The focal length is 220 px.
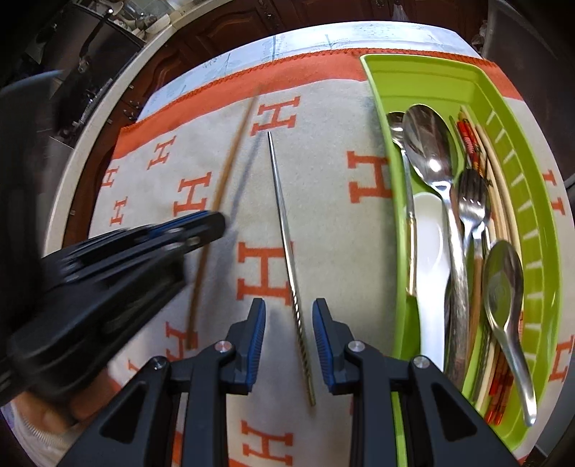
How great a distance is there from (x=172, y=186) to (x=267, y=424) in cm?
24.2

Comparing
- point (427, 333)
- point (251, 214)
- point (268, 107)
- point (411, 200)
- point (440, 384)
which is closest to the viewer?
point (440, 384)

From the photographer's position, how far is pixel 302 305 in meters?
0.14

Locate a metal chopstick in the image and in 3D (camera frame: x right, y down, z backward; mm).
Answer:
[285, 244], at (-2, -2, -149)

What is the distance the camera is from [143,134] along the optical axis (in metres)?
0.28

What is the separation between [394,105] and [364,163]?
7.0 centimetres

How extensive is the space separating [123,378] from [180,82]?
508 mm

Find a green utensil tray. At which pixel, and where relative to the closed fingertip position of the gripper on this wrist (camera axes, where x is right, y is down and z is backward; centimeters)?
[391, 83], offset (8.5, -17.5, -0.2)

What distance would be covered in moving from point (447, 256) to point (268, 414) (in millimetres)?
161

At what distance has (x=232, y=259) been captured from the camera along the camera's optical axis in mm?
162

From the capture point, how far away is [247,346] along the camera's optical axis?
0.08m

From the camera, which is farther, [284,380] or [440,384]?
[284,380]

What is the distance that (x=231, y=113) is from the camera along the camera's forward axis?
20.2cm

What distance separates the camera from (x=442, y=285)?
0.10 m

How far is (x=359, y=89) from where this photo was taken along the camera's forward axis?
0.16 meters

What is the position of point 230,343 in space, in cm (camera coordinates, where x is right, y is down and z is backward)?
(-2.3, 3.8, -7.9)

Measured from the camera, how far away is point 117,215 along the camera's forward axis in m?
0.25

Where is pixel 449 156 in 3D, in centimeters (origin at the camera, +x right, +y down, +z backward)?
(10.1, -5.7, -10.2)

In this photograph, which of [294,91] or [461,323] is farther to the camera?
[294,91]
